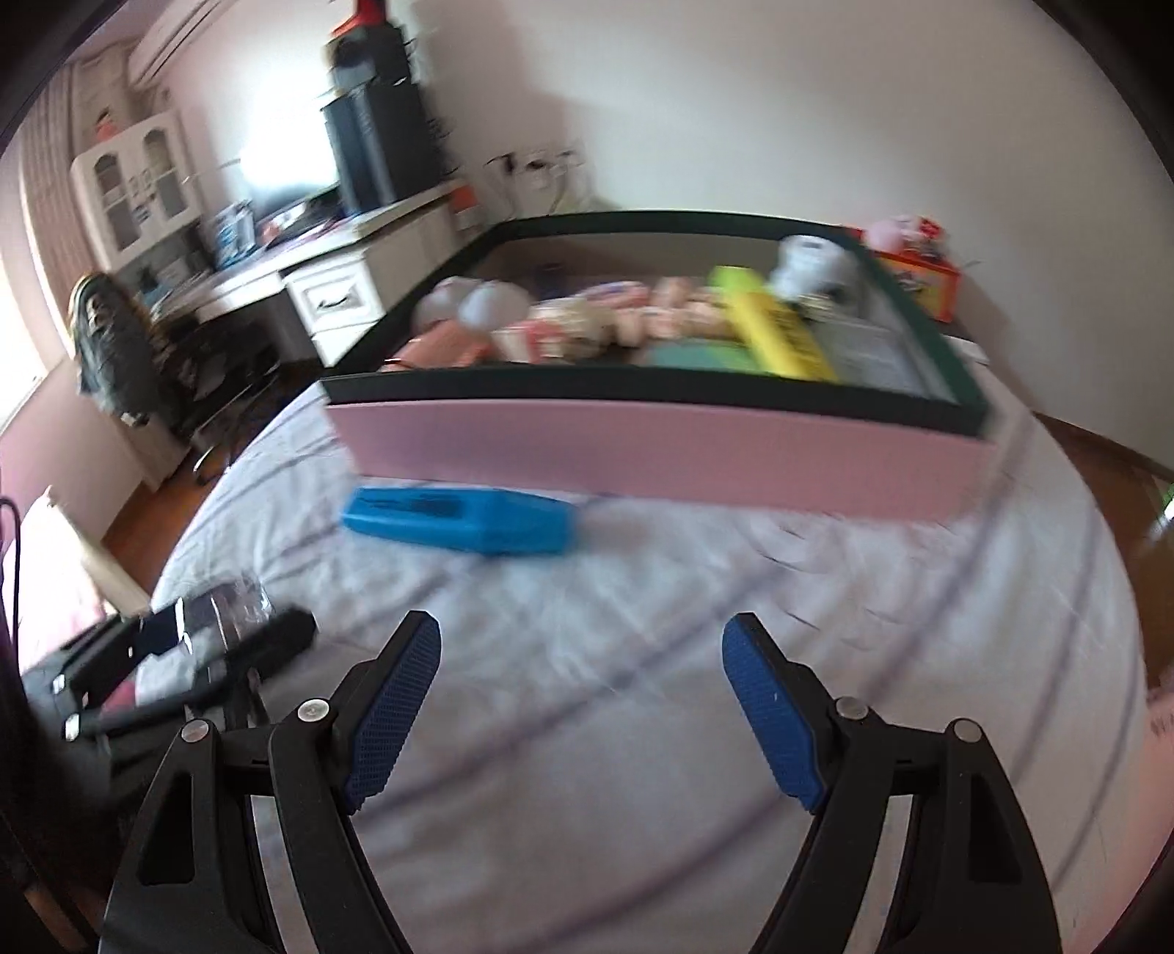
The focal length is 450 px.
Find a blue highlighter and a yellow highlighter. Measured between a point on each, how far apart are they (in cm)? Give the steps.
Blue highlighter: at (454, 518), depth ≈ 16.6 cm
Yellow highlighter: at (764, 323), depth ≈ 16.4 cm
Gap across the image ≈ 14.6 cm
Depth gap = 16.6 - 16.4 = 0.2 cm
Total distance = √(gap across the image² + depth gap²) = √(14.6² + 0.2²) = 14.6 cm
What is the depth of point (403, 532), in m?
0.174
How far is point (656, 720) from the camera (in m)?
0.121
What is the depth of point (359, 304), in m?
0.932
